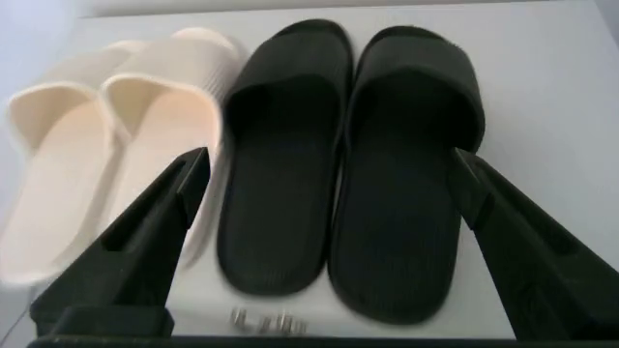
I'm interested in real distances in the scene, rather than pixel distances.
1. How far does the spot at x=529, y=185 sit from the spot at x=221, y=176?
Roughly 289mm.
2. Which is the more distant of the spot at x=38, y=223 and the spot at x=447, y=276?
That would be the spot at x=38, y=223.
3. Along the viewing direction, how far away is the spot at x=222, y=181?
Close to 307mm.
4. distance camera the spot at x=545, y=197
About 285mm.
